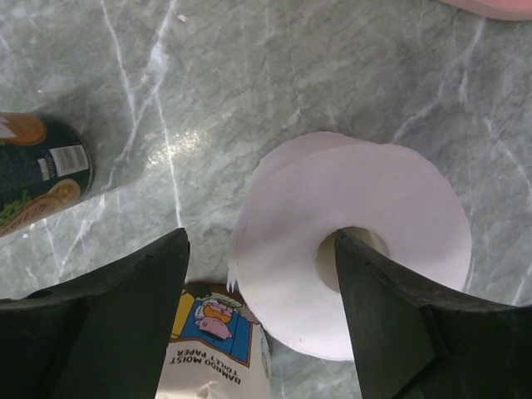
Would the cream-wrapped roll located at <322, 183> need to move right or left in this photo to end up aligned with the gripper?
Left
How do I get the tin can located at <46, 170> to the location of the cream-wrapped roll located at <322, 183>? Answer in camera directions: left/right, up/down, forward/back.
0.155 metres right, 0.010 metres down, 0.048 metres back
